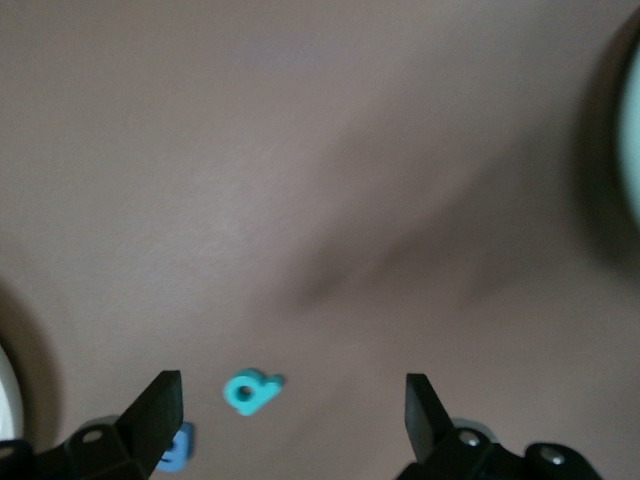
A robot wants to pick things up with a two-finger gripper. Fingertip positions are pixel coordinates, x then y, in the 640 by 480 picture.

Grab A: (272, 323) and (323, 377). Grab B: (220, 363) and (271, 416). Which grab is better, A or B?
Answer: B

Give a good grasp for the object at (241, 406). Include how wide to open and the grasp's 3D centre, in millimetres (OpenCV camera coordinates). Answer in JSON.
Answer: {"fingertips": [[226, 359], [277, 412]], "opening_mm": 47, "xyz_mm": [-44, 90, 242]}

